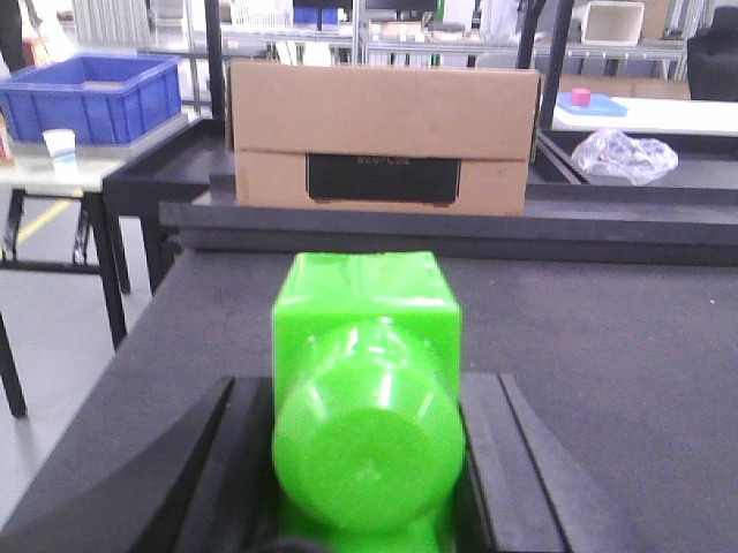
how wide is the cardboard box at x=383, y=138, more than 100 mm?
A) No B) Yes
B
Quick question, how long is the cardboard box at x=383, y=138?
A) 451 mm B) 697 mm
A
Is the belt at x=611, y=347 or is the bright green block at x=367, y=324 the farther one from the camera?
A) the belt B) the bright green block
A
Nearer to camera: the blue bin at x=93, y=93, or the crumpled plastic bag at x=623, y=156?
A) the crumpled plastic bag B) the blue bin
B
